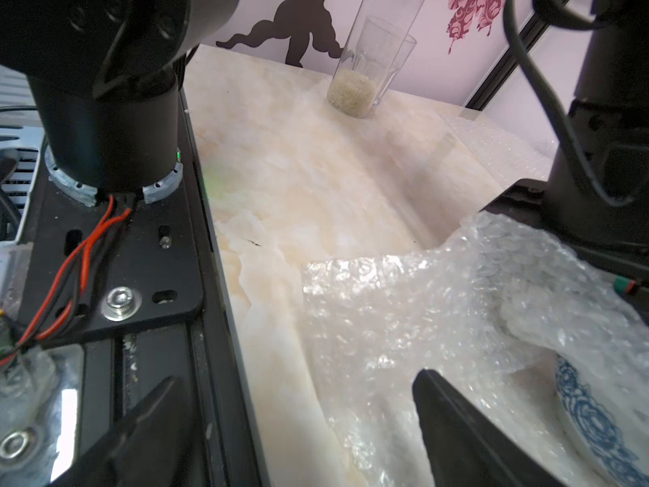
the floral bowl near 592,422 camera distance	16 cm
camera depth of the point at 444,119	57 cm
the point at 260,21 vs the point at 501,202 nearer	the point at 501,202
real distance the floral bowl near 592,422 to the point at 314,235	19 cm
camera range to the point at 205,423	11 cm
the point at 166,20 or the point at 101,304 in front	the point at 166,20
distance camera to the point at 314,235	21 cm
